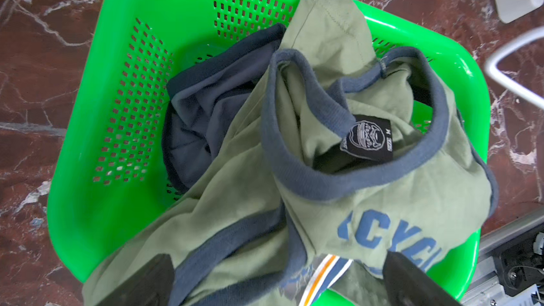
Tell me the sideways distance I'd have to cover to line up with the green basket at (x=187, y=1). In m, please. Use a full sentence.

The lateral shift required before the jaws line up with the green basket at (x=187, y=1) is 0.087m to the left.

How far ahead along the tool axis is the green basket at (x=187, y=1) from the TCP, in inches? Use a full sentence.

The forward distance from the fingertips along the tool axis to the green basket at (x=187, y=1) is 7.1in.

